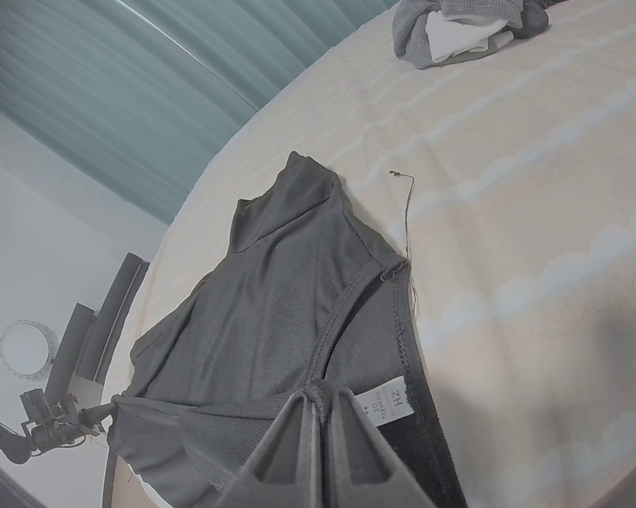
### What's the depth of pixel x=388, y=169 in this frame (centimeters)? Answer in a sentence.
From where the picture was taken, pixel x=388, y=169 is about 19.9 cm away.

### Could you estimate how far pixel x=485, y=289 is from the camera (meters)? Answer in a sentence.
The depth of pixel x=485, y=289 is 0.106 m.

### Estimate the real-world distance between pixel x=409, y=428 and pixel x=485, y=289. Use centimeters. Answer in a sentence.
A straight line from pixel x=409, y=428 to pixel x=485, y=289 would be 7.6 cm long.

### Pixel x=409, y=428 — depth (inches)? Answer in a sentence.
Along the camera's viewing axis, pixel x=409, y=428 is 3.7 in out.

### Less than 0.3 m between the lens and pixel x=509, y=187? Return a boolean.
True

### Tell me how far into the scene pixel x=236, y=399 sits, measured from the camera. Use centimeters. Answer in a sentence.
The z-distance from the camera to pixel x=236, y=399 is 17.5 cm.

